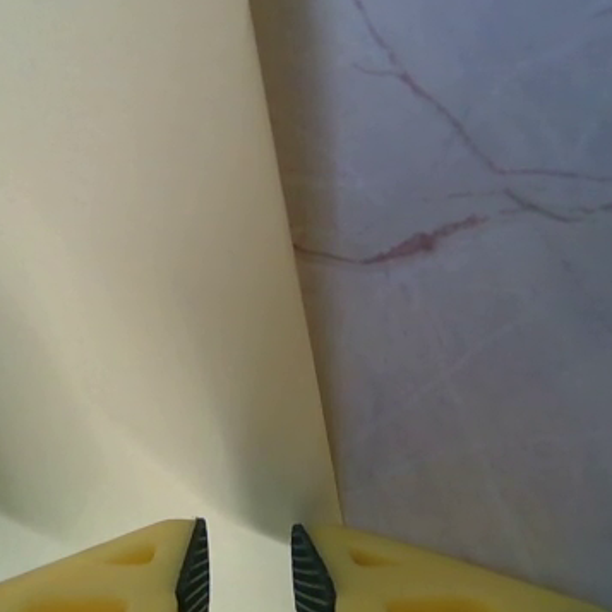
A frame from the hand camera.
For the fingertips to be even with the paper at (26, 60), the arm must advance 2.0cm.
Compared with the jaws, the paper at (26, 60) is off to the left.
